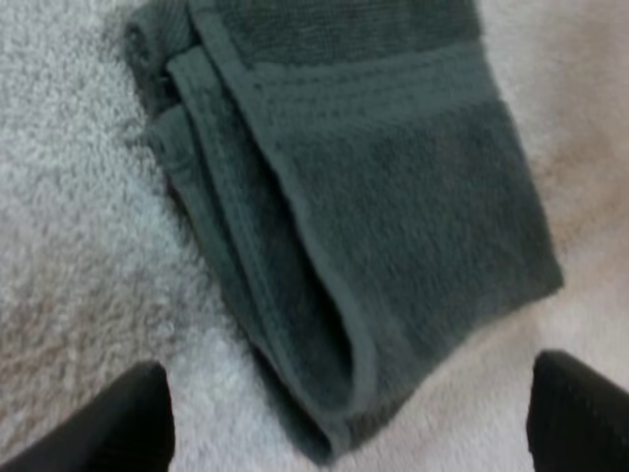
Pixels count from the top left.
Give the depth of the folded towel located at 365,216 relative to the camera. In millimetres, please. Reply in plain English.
The folded towel located at 365,216 is at a depth of 197 mm.
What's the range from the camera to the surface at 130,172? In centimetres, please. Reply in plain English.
In camera coordinates, the surface at 130,172 has a depth of 17.0 cm.
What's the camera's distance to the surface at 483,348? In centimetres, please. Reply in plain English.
Measured from the camera, the surface at 483,348 is 27.6 cm away.
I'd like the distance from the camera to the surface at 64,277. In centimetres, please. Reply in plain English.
The depth of the surface at 64,277 is 15.6 cm.
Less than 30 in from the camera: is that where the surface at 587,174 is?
Yes.
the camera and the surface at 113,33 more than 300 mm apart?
No.
